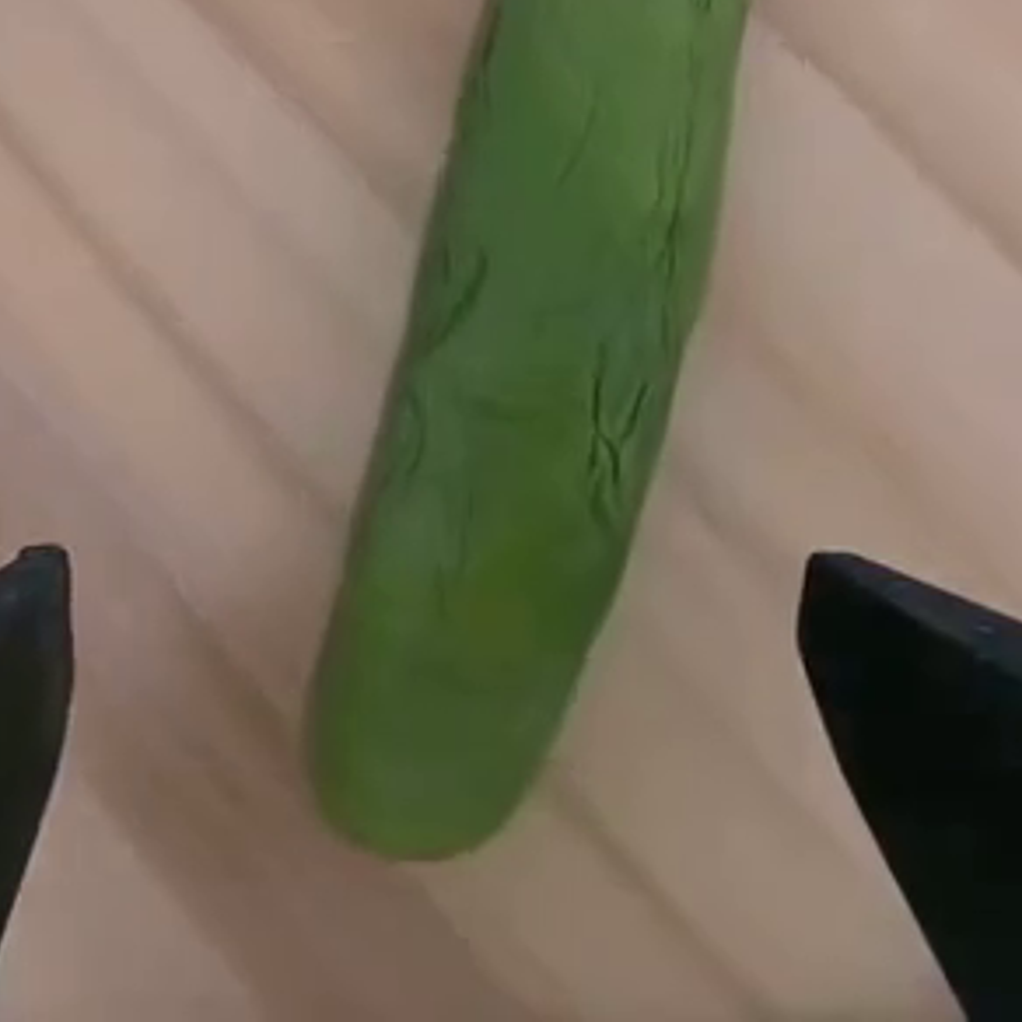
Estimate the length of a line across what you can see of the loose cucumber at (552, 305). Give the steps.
Real span ≈ 3.4 cm
Opposite edges: (418, 273), (687, 338)
Span in the image = √((687 - 418)² + (338 - 273)²) = 277 px
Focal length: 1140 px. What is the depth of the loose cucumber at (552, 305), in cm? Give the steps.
Distance from the camera = focal length · real span / span in the image = 1140 · 3.4 / 277 = 14.0 cm
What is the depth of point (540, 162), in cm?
13.9
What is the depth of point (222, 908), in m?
0.158
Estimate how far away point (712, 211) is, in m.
0.142
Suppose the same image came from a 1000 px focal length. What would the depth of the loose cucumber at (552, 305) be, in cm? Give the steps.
Distance from the camera = focal length · real span / span in the image = 1000 · 3.4 / 277 = 12.3 cm
